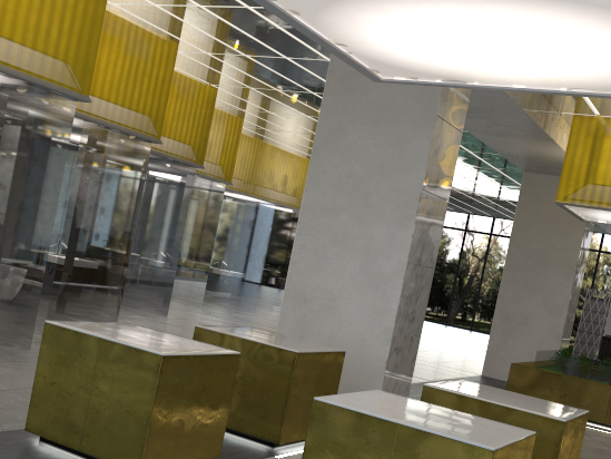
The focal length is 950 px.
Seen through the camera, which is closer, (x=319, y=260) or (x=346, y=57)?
(x=346, y=57)

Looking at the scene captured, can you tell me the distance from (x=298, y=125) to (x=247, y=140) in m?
4.64

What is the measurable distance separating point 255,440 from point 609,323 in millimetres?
39199

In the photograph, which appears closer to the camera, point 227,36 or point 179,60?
point 227,36

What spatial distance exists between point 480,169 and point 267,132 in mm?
6718

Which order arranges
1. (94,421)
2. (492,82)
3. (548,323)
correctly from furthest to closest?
1. (548,323)
2. (492,82)
3. (94,421)

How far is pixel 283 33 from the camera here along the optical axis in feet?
56.2

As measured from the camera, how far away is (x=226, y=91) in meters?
24.7

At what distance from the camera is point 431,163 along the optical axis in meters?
13.9

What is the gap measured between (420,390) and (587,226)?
8596 mm

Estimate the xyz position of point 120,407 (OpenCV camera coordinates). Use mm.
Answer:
(-1563, 1545, 8154)

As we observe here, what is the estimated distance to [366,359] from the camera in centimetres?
1376

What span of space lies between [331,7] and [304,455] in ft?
11.4

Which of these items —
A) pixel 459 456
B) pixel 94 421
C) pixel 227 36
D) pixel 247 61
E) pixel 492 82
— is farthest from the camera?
pixel 247 61

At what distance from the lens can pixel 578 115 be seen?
21.0 m

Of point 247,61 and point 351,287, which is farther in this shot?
point 247,61

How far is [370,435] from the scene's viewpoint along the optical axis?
7.38 metres

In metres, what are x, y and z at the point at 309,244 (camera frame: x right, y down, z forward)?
(0.03, 0.22, 14.20)

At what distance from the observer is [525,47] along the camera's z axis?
8.38 m

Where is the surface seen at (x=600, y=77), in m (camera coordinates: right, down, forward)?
(2.38, -1.28, 9.12)

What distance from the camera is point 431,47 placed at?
880 cm

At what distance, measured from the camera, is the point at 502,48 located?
27.9 feet

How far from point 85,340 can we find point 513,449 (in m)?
3.49
